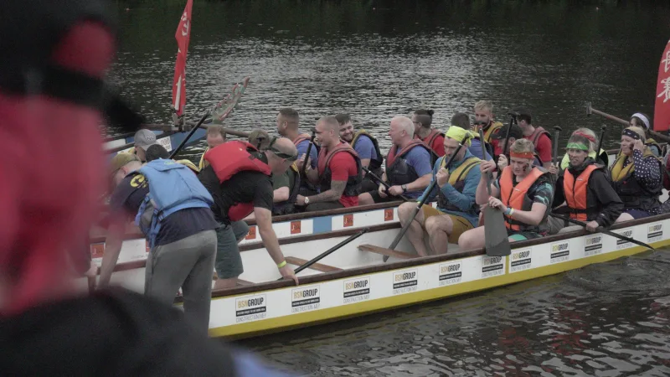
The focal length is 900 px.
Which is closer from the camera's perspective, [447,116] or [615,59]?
[447,116]

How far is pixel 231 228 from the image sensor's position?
693 cm

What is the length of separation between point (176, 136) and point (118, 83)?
1450 cm

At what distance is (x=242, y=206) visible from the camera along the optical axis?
6.47m

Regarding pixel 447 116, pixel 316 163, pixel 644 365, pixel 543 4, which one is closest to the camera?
pixel 644 365

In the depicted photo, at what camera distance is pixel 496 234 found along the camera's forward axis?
8734 mm

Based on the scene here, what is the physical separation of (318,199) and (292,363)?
3013 millimetres

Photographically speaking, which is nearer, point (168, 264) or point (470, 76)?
point (168, 264)

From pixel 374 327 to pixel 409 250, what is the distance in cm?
191

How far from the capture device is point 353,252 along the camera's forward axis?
385 inches

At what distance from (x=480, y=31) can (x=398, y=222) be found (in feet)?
97.5

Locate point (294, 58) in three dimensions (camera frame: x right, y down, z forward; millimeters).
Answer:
(-1362, -4368, 30297)

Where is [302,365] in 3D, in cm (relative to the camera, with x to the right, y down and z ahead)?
(-27, 146, 745)

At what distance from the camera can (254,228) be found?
9.77m

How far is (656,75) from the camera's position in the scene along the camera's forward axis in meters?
27.2

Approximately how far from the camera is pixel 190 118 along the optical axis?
66.8 feet

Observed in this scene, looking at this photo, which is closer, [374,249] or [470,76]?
[374,249]

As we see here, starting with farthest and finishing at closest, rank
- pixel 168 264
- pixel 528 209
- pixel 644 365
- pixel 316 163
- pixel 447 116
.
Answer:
pixel 447 116, pixel 316 163, pixel 528 209, pixel 644 365, pixel 168 264

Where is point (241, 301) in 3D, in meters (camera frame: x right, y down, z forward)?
(-0.77, 0.93, 7.42)

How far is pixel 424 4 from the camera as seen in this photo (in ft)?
163

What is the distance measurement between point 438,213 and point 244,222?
2.76 metres

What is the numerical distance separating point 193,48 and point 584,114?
15.0 metres

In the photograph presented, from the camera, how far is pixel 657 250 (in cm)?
1064
